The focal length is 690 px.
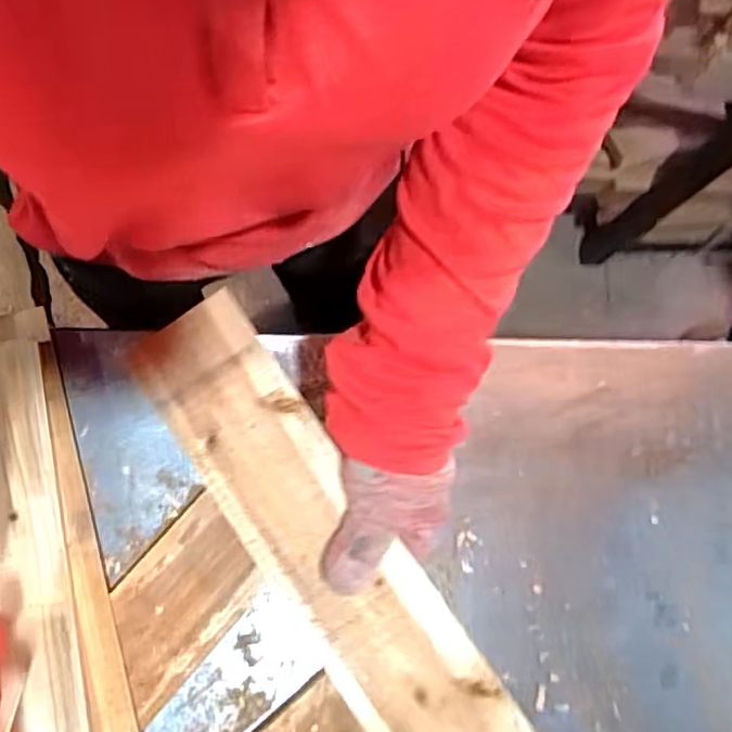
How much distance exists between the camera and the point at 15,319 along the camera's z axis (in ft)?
1.575

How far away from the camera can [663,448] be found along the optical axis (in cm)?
57.4

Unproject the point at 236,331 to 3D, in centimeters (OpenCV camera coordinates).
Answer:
(-8.5, -2.1, 42.9)

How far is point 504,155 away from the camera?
1.198ft

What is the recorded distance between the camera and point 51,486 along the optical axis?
438 millimetres

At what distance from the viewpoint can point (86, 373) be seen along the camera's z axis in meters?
0.496

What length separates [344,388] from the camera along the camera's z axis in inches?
15.92

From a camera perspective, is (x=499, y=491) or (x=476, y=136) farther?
(x=499, y=491)

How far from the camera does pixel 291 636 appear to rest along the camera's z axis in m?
0.477

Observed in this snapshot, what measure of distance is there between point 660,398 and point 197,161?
0.460m

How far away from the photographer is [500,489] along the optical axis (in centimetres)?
53.8

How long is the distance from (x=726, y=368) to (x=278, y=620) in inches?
15.80

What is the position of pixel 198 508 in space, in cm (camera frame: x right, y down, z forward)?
(-12.2, 10.2, 47.7)

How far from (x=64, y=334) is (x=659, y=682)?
496 millimetres

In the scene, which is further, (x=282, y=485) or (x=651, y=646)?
(x=651, y=646)

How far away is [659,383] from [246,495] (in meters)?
0.351

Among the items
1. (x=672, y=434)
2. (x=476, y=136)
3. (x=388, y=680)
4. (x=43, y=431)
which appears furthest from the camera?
(x=672, y=434)

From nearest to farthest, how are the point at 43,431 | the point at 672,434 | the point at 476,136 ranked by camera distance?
1. the point at 476,136
2. the point at 43,431
3. the point at 672,434

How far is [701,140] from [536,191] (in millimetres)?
893

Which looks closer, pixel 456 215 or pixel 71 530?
pixel 456 215

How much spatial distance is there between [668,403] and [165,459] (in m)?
0.388

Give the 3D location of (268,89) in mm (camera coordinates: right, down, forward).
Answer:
(-32, -85, 216)

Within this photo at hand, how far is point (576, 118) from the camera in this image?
36.4 cm
